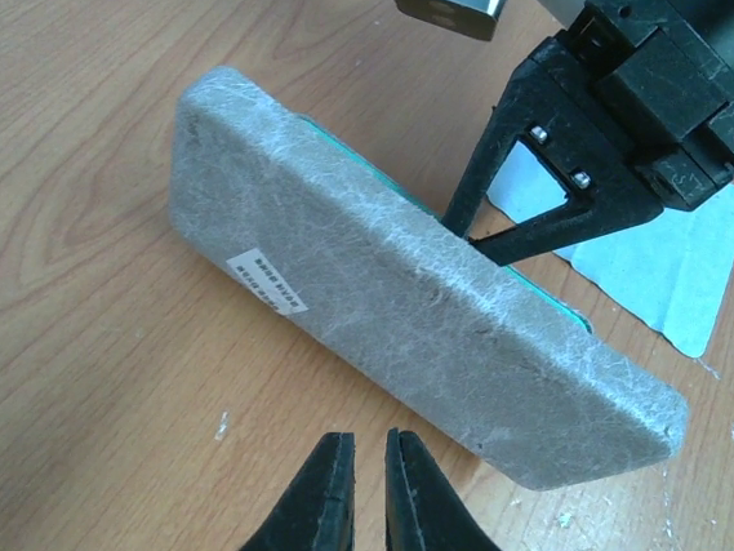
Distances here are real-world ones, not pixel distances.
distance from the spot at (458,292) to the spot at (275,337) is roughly 9 cm
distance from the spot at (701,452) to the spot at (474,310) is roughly 18 cm
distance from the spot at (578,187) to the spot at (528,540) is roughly 13 cm
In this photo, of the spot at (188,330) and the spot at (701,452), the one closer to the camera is the spot at (188,330).
